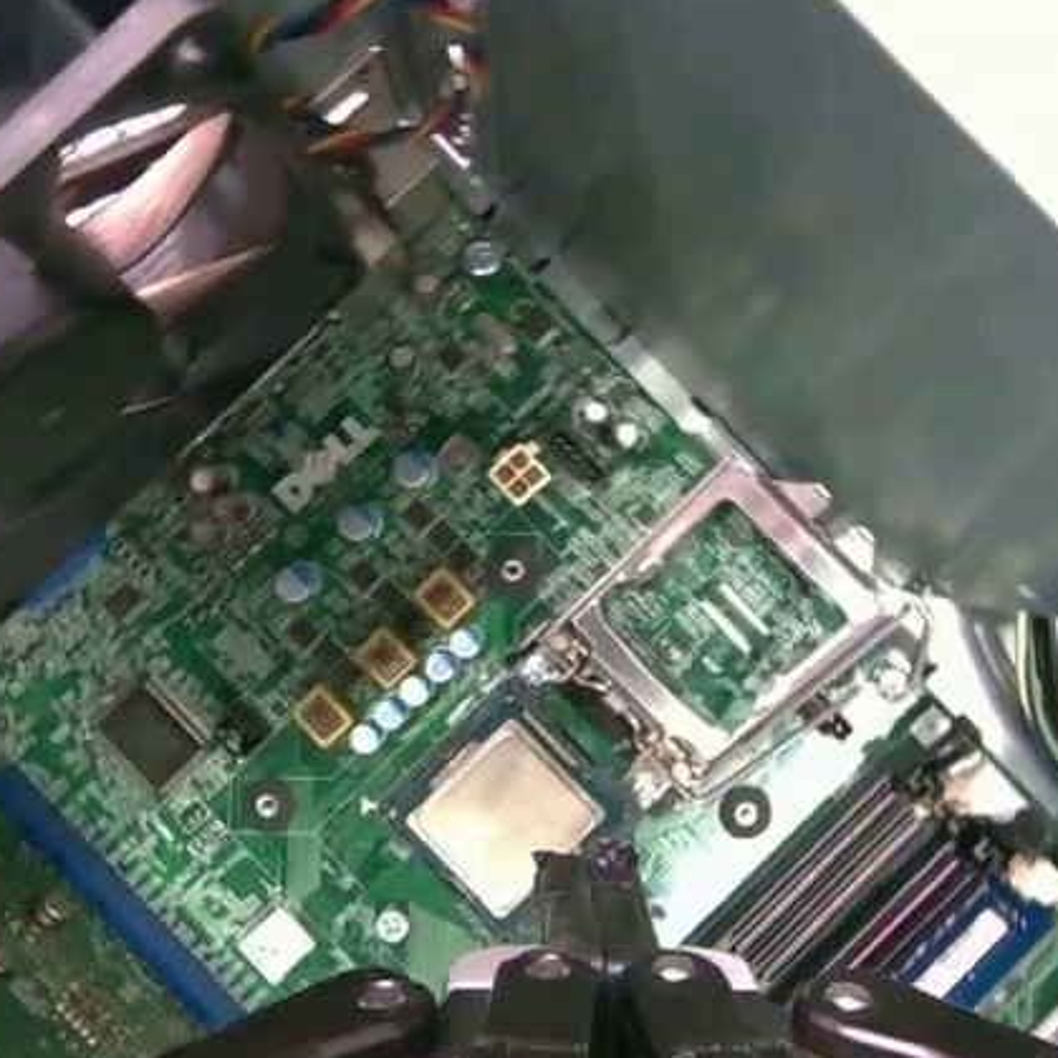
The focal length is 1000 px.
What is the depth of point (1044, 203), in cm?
8.5
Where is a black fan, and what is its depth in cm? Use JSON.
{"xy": [26, 352], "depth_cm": 11.2}
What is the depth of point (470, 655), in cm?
21.4
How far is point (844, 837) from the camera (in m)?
0.22
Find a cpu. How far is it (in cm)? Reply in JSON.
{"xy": [503, 811], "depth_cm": 21.6}
